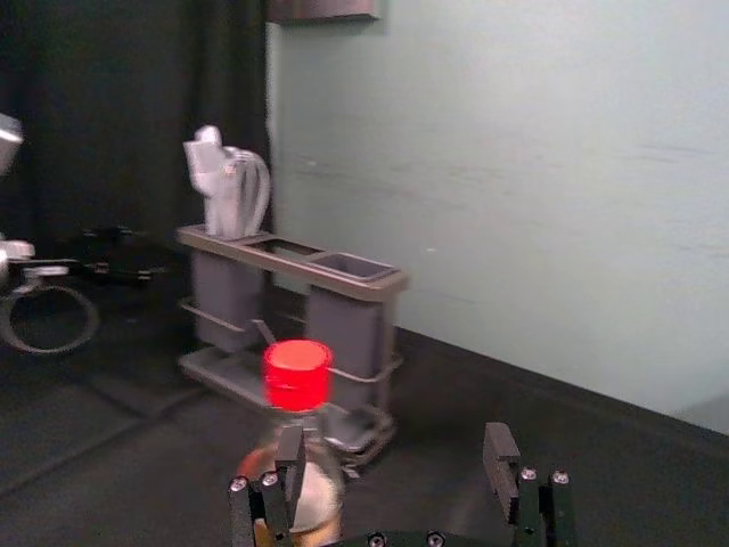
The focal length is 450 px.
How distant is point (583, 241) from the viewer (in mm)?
767

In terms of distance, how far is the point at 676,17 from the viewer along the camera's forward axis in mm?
632

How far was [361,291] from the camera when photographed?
336mm

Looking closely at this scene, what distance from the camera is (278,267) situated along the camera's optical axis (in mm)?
378

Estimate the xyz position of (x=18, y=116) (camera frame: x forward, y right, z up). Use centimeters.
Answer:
(76.0, -59.0, 27.0)

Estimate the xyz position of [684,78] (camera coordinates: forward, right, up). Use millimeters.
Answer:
(642, 462, 284)

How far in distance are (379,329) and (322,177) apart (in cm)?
71.5

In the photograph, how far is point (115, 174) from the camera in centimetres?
89.8

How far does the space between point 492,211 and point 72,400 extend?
0.707 metres

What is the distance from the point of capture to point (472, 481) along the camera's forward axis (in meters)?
0.381

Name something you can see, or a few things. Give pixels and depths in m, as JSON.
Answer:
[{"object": "bottle", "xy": [299, 376], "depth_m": 0.195}]

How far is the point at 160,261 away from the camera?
0.836 metres

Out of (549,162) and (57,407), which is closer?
(57,407)

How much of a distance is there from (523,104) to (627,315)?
40.2 cm

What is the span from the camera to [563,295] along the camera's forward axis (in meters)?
0.808

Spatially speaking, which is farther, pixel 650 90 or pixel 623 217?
pixel 623 217

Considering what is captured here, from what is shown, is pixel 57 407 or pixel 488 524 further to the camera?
pixel 57 407

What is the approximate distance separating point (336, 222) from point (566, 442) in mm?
712
